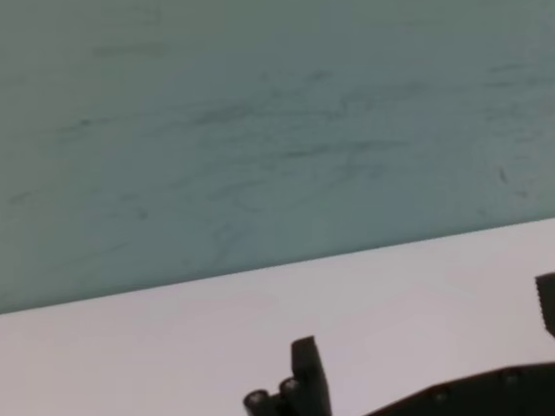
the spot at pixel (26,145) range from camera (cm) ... 51.2
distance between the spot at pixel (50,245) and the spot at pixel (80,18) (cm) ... 20.3
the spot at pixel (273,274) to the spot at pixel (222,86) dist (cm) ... 16.9
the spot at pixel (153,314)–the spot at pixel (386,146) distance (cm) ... 24.6
